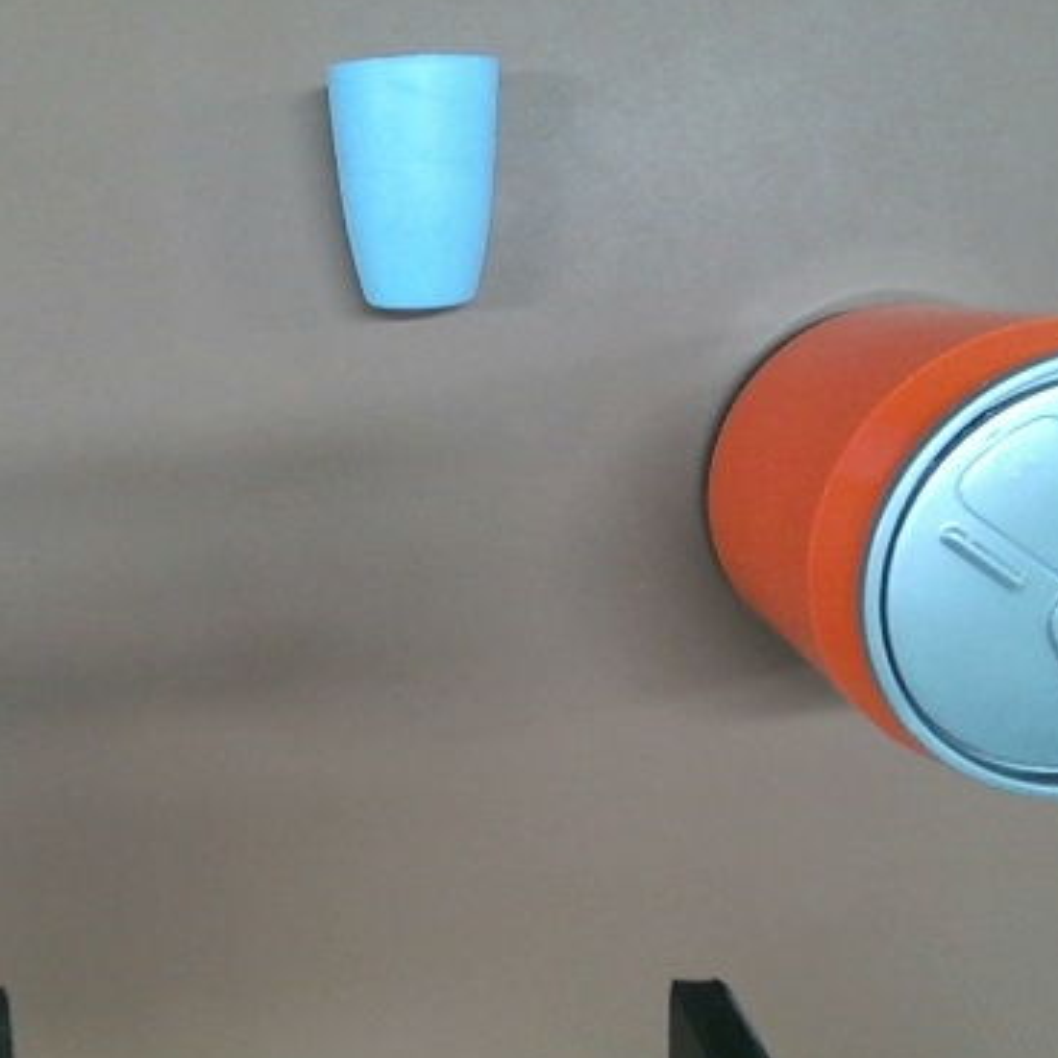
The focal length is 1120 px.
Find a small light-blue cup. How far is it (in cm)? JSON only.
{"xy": [413, 113], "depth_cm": 46.8}
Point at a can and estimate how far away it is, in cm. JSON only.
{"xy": [1039, 531], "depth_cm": 38.4}
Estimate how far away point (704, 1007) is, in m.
0.137
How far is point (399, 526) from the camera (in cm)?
59.5
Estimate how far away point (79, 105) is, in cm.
53.9
